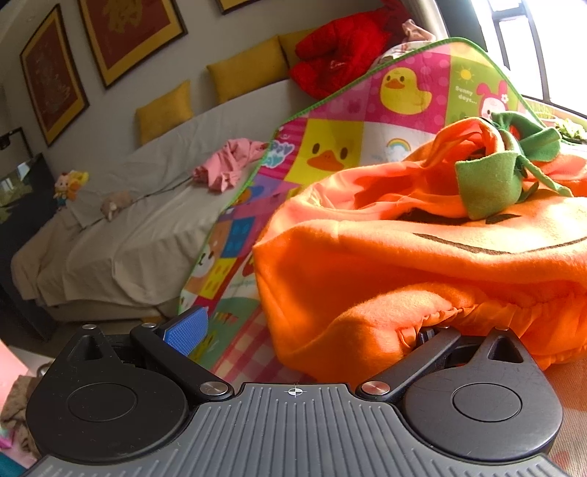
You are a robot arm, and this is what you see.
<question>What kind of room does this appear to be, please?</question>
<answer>A living room</answer>
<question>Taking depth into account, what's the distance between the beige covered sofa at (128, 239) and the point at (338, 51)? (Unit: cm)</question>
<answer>about 104.0 cm</answer>
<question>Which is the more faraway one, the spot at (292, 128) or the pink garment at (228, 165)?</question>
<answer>the pink garment at (228, 165)</answer>
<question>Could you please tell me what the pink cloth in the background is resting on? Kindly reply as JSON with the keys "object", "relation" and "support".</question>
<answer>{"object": "pink cloth", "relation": "on", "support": "beige covered sofa"}</answer>
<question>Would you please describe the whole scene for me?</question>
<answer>A bright orange garment with green parts lies in front of the gripper, on a colourful mat with cartoon pictures. Behind it is a sofa with a pale cover, yellow pillows and some red and pink fabric. Framed pictures hang on the wall, and light comes in from a window on the right.</answer>
